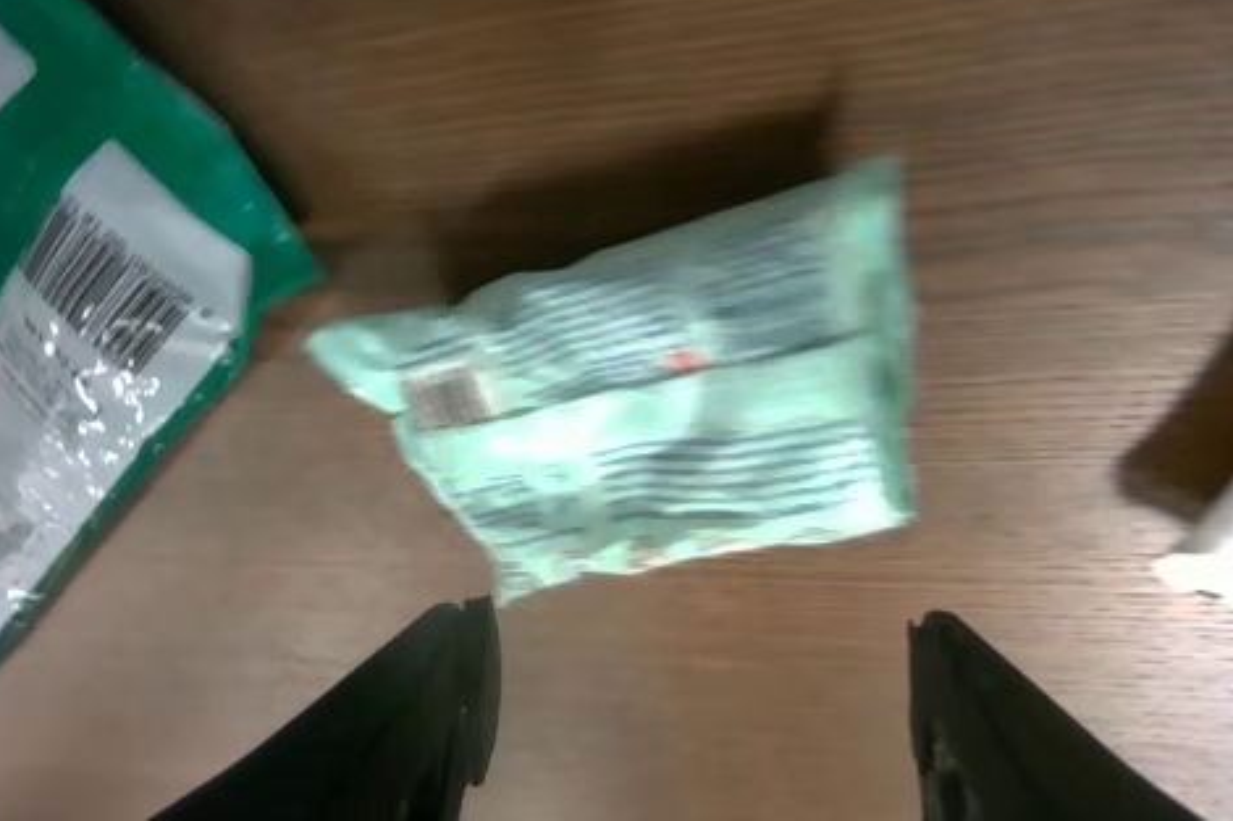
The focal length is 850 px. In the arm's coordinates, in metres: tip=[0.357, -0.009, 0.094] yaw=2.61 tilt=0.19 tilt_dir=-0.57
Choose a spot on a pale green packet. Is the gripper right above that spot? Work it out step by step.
Pale green packet: at (646, 405)
Spot straight below the gripper: (750, 398)
Offset right in the picture ≈ -0.019 m
Offset up in the picture ≈ -0.004 m
Picture right, in the arm's axes = (cos(yaw), sin(yaw)) = (cos(2.61), sin(2.61)) = (-0.862, 0.507)
Picture up, in the arm's axes = (-sin(yaw), cos(yaw)) = (-0.507, -0.862)
Move = offset right * picture right + offset up * picture up = -0.019 * (-0.862, 0.507) + (-0.004) * (-0.507, -0.862) = (0.018, -0.006) m
Goal = tip + move = (0.357, -0.009) + (0.018, -0.006) = (0.375, -0.015) m
Distance to move = sqrt(0.018^2 + (-0.006)^2) = 0.019 m
Lined up (within 0.02 m)? 0.019 < 0.02, so yes
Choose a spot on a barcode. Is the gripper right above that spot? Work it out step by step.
Barcode: at (98, 284)
Spot straight below the gripper: (750, 398)
Offset right in the picture ≈ -0.160 m
Offset up in the picture ≈ 0.000 m
Picture right, in the arm's axes = (cos(yaw), sin(yaw)) = (cos(2.61), sin(2.61)) = (-0.862, 0.507)
Picture up, in the arm's axes = (-sin(yaw), cos(yaw)) = (-0.507, -0.862)
Move = offset right * picture right + offset up * picture up = -0.160 * (-0.862, 0.507) + 0.000 * (-0.507, -0.862) = (0.138, -0.081) m
Goal = tip + move = (0.357, -0.009) + (0.138, -0.081) = (0.495, -0.090) m
Distance to move = sqrt(0.138^2 + (-0.081)^2) = 0.160 m
Lined up (within 0.02 m)? 0.160 >= 0.02, so no
